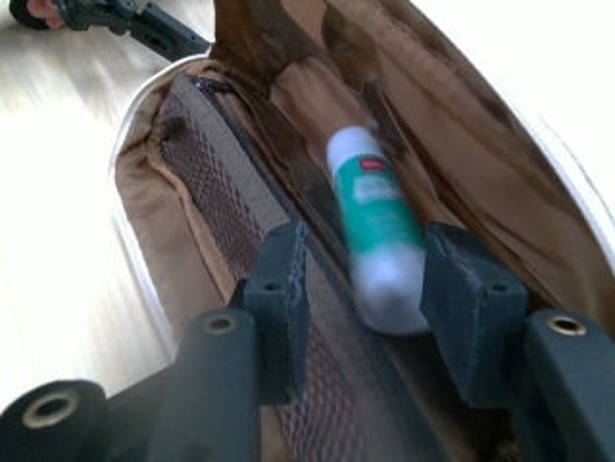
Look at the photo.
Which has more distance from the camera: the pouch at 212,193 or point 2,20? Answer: Probably point 2,20.
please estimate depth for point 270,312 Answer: Looks like 7.4 cm.
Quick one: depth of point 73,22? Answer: Estimated at 22.1 cm.
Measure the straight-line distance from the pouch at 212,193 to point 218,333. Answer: ~11.8 cm
